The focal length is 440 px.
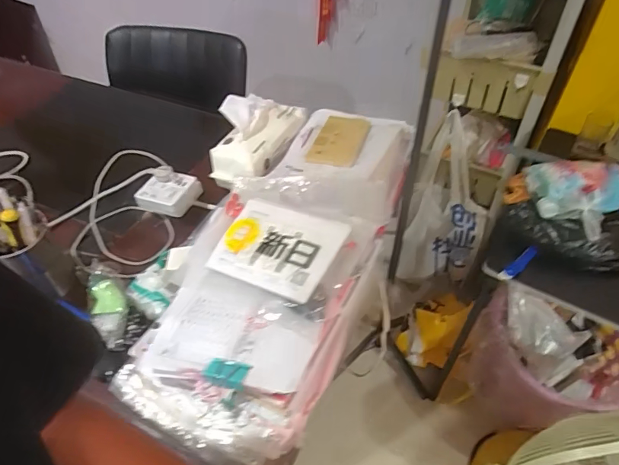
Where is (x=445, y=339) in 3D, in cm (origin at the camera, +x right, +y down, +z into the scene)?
(39.3, 30.8, 126.4)

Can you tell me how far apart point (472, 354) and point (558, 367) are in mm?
208

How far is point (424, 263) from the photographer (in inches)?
57.18

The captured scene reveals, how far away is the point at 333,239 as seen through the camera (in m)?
0.602

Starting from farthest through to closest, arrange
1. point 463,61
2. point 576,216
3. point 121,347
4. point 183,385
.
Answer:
point 463,61 → point 576,216 → point 121,347 → point 183,385

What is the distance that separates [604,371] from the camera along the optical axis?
117.5cm

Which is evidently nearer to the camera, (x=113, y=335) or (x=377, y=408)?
(x=113, y=335)

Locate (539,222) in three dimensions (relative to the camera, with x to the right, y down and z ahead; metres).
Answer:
(0.405, -0.017, 0.769)

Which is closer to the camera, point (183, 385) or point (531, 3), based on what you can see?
point (183, 385)

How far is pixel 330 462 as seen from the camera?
4.025ft

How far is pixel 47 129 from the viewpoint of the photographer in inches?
49.46

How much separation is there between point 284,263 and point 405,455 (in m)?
0.909

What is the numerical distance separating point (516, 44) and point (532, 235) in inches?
19.96

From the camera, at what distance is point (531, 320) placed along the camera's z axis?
1132mm

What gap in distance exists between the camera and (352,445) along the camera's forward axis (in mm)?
1252

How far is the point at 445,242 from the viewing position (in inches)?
54.12

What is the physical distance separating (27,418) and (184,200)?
2.085 feet

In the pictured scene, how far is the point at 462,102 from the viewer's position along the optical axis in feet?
3.735

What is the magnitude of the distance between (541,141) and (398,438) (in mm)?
889

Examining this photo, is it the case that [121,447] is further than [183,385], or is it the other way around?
[183,385]

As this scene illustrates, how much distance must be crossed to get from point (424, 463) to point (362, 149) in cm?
91.9

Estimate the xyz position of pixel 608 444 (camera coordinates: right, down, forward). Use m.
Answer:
(0.523, 0.369, 0.761)

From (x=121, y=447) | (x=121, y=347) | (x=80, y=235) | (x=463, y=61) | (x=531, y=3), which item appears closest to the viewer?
(x=121, y=447)
